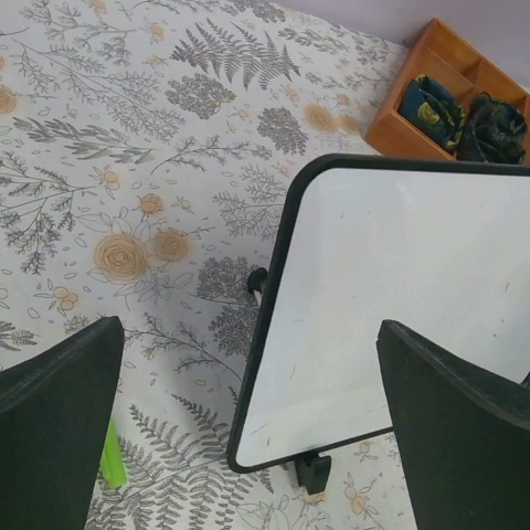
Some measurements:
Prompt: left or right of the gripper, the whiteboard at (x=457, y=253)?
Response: right

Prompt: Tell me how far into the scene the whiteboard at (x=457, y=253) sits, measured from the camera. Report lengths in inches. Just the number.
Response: 11.0

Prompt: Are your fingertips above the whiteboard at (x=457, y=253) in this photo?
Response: no

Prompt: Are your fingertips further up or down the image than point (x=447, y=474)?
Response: up

